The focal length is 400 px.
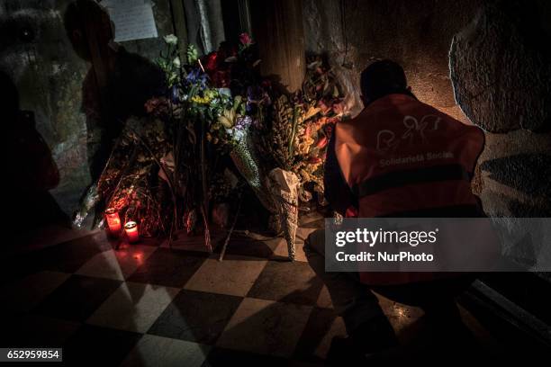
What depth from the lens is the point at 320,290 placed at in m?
3.19

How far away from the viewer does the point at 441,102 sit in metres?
3.18

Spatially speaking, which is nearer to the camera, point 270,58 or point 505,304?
point 505,304

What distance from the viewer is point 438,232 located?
2.03m

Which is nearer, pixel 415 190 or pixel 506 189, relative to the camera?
pixel 415 190

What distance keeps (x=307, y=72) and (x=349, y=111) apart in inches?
24.8

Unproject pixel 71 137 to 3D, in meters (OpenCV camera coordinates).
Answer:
(-2.59, -0.59, 5.04)

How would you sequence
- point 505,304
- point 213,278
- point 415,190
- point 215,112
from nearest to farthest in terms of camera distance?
1. point 415,190
2. point 505,304
3. point 213,278
4. point 215,112

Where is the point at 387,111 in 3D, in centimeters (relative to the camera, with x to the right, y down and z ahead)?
(60, -39, 212)

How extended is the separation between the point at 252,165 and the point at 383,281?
213cm

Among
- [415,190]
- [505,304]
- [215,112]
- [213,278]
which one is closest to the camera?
[415,190]

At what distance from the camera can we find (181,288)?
3424 mm

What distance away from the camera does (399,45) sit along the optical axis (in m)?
3.44

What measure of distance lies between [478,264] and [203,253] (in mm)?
2624

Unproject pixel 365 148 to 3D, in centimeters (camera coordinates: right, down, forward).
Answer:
(46, -18, 205)

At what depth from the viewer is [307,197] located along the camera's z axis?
4129 mm

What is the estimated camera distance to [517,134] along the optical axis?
2.63m

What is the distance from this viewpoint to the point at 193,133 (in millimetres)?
4184

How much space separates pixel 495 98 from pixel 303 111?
1757mm

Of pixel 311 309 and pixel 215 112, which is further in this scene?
pixel 215 112

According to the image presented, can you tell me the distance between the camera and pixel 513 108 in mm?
2578

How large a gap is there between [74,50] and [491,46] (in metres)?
4.53

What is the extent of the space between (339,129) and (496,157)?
1443mm
